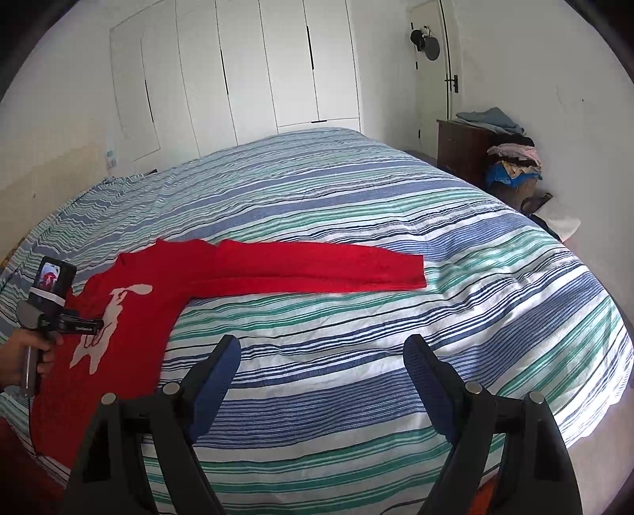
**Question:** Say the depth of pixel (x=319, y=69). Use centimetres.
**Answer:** Maybe 162.4 centimetres.

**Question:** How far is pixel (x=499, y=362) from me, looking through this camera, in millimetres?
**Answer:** About 187 millimetres.

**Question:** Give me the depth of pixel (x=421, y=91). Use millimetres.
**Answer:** That's 2035 millimetres.

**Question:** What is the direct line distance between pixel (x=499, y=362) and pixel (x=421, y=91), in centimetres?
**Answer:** About 301.9 centimetres apart.

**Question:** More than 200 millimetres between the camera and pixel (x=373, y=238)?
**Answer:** Yep.

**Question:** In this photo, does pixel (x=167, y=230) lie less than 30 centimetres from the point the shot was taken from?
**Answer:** Nope.

